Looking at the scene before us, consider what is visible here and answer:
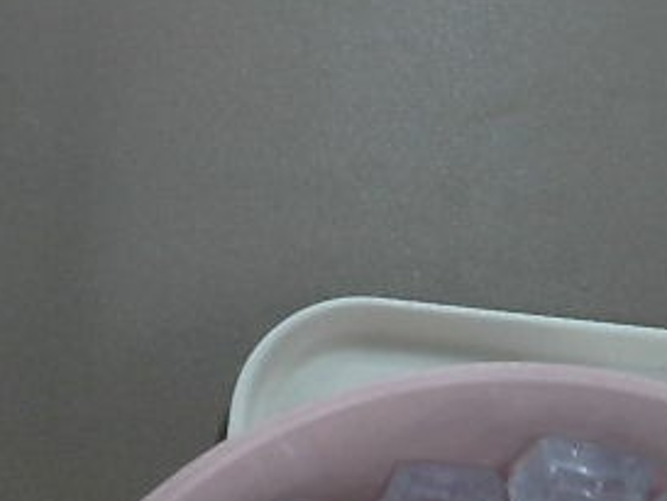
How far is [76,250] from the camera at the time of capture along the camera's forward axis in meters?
0.308

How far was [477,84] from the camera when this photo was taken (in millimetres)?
343

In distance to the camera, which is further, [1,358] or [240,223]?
[240,223]

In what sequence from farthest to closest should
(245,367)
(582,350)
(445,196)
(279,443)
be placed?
(445,196)
(582,350)
(245,367)
(279,443)

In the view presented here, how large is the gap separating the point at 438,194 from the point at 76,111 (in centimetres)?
10.7

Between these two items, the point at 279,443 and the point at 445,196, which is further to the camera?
the point at 445,196

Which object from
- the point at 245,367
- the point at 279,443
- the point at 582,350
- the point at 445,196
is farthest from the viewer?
the point at 445,196

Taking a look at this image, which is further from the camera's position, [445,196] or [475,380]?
[445,196]

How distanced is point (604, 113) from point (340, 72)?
3.10 inches

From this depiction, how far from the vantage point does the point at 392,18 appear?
349 mm

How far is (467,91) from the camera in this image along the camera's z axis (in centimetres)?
34.2

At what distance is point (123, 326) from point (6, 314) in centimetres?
3.2

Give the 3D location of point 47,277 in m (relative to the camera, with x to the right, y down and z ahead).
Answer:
(-0.078, 0.007, 0.304)

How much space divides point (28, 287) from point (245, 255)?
0.199 ft

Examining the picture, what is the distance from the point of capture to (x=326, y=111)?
334 mm

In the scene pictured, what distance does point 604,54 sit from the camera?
0.352 metres

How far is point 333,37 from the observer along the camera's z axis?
0.344m

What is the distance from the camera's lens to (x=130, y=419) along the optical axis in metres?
0.292

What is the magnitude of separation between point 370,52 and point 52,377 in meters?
0.136

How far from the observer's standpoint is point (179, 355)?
0.986 feet

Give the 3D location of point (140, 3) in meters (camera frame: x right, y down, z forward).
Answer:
(-0.059, -0.075, 0.341)

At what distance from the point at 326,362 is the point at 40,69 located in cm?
12.2

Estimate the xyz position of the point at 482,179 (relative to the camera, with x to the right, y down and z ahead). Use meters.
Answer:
(0.042, -0.020, 0.331)
